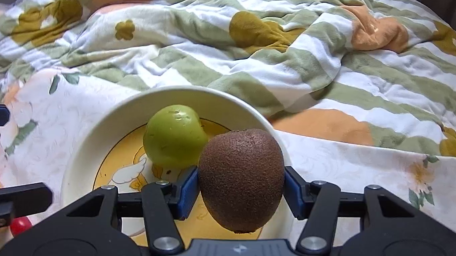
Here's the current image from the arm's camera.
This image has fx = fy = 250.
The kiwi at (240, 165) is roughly 4.1cm across.
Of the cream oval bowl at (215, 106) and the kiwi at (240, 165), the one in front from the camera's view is the kiwi.
